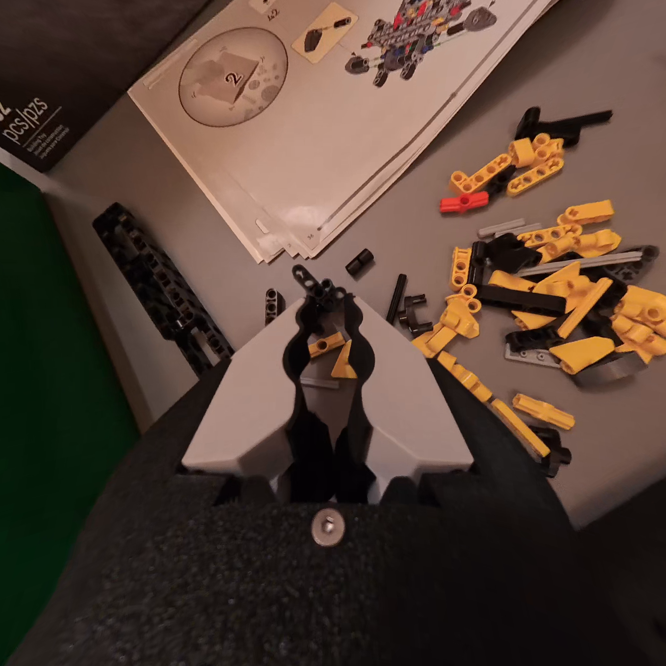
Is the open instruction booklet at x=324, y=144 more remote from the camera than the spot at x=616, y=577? yes
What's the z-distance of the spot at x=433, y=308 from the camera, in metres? 0.155 metres
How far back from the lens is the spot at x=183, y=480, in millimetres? 60 millimetres
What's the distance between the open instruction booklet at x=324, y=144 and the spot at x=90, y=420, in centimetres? 20.7 centimetres
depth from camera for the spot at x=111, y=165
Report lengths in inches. 8.3 inches
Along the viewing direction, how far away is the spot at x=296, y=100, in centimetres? 18.9 centimetres
